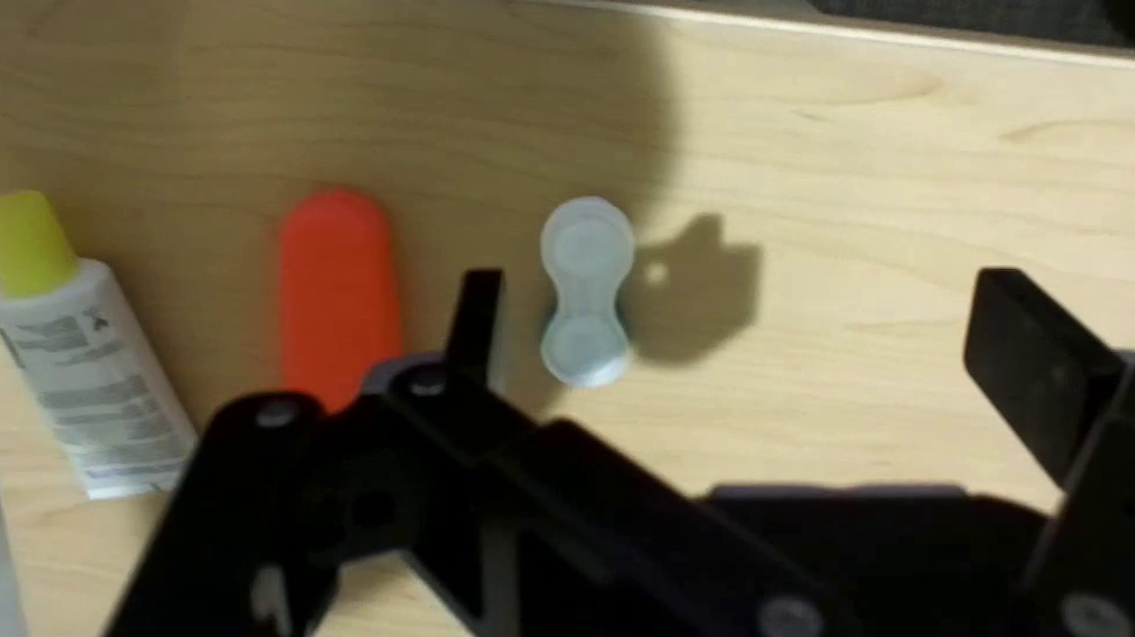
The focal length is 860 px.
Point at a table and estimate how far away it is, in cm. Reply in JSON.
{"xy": [940, 180], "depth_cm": 28.0}
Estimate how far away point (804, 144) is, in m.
0.28
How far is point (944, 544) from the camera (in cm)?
9.0
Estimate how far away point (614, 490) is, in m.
0.09
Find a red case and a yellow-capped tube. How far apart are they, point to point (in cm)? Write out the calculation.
Red case: at (339, 285), depth ≈ 27.6 cm
Yellow-capped tube: at (90, 369), depth ≈ 28.3 cm
Gap in the image plane ≈ 8.9 cm
Depth gap = 28.3 - 27.6 = 0.7 cm
Straight-line distance = √(gap in the image plane² + depth gap²) = √(8.9² + 0.7²) = 8.9 cm
